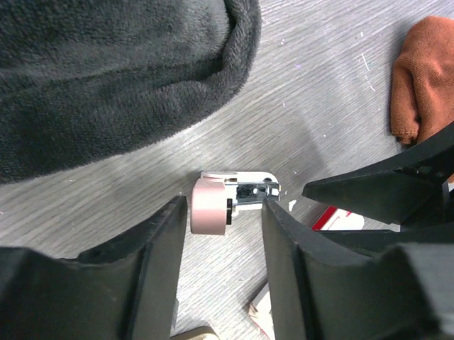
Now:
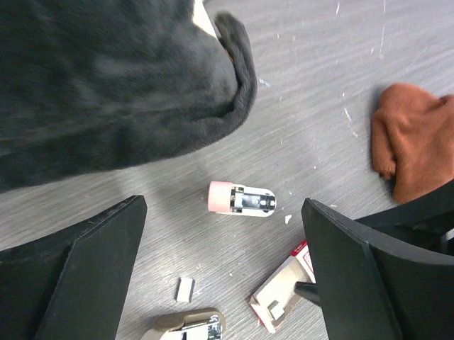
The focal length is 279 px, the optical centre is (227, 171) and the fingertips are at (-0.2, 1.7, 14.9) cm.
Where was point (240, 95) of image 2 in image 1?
[235, 42]
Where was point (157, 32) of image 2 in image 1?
out of view
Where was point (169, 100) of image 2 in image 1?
[108, 55]
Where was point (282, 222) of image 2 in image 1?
[286, 210]
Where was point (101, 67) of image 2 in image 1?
out of view
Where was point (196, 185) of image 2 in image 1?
[171, 176]
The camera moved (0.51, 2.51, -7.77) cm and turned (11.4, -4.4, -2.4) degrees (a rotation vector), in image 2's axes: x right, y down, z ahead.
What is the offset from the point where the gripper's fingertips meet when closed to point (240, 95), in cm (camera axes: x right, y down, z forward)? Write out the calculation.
In image 1: (235, 42)
Lens distortion: small
Without the rotation = (235, 42) rotated by (-11.4, 4.4, 2.4) degrees = (259, 105)
Shift in x = 259 − 240 = 19 px
Pixels from centre = 259 − 227 = 32 px
Depth = (focal length × move right − pixels from centre × move ahead) / shift = (279 × 0.51 − 32 × (-7.77)) / 19 = (142.29 − (-248.64)) / 19 = 390.93 / 19 = 20.6 cm
Right of the camera = (x − centre x) × depth / focal length = (240 − 227) × 20.6 / 279 = 1.0 cm
Down from the camera = (y − centre y) × depth / focal length = (95 − 171) × 20.6 / 279 = -5.6 cm
Offset = (right, down, depth) − fingertips = (1.0, -5.6, 20.6) − (-0.2, 1.7, 14.9) = (1.2, -7.3, 5.7) cm
Is that point where the fingertips would close? no
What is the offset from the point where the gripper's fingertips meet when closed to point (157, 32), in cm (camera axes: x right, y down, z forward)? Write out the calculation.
In image 1: out of view, so can't triangulate
Depth by eye ≈ 13.9 cm
Right of the camera = (x − centre x) × depth / focal length = (157 − 227) × 13.9 / 279 = -3.5 cm
Down from the camera = (y − centre y) × depth / focal length = (32 − 171) × 13.9 / 279 = -6.9 cm
Offset = (right, down, depth) − fingertips = (-3.5, -6.9, 13.9) − (-0.2, 1.7, 14.9) = (-3.3, -8.6, -1.0) cm
Is that point where the fingertips would close? no
